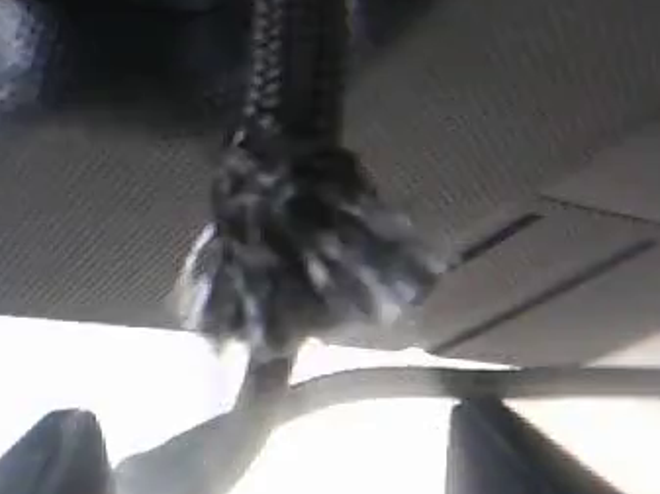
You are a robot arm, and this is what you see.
what is distance of the point at (563, 269) to the camera
I need it in inches. 9.2in.
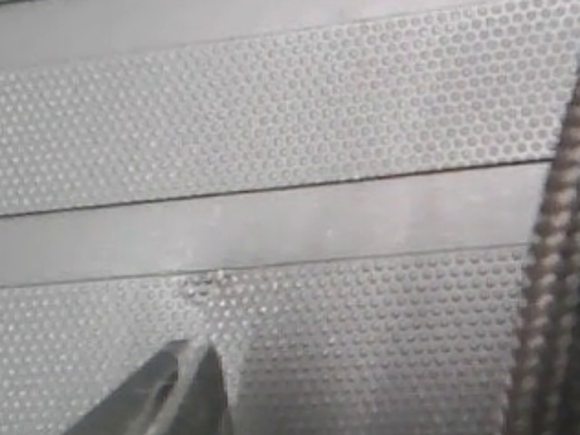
what is distance of the point at (520, 112) to the camera
I need it in inches. 5.2in.
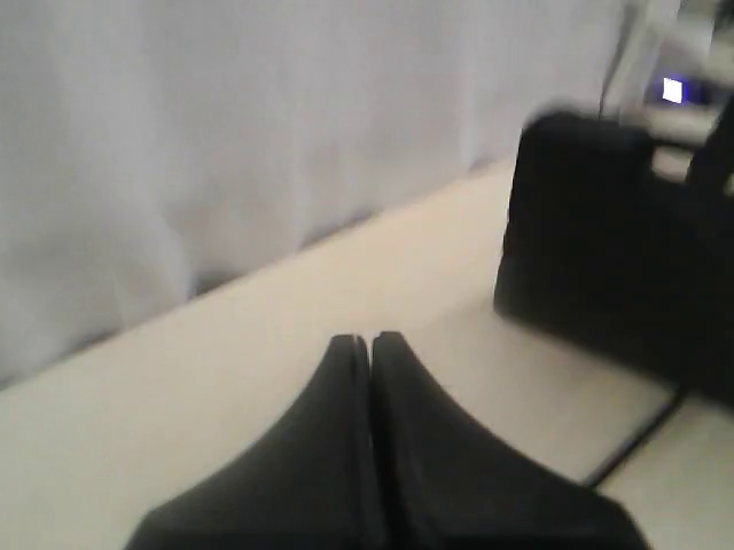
what is distance of the point at (694, 427) to the camera
I need it in inches. 16.6in.
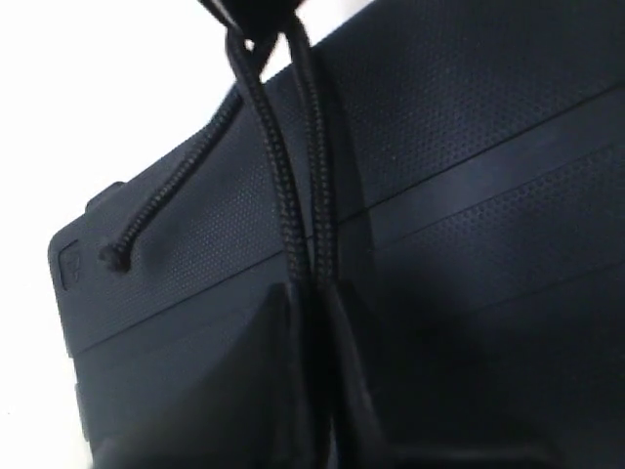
what is distance of the point at (340, 370) to the camera
I need it in inches. 3.0in.
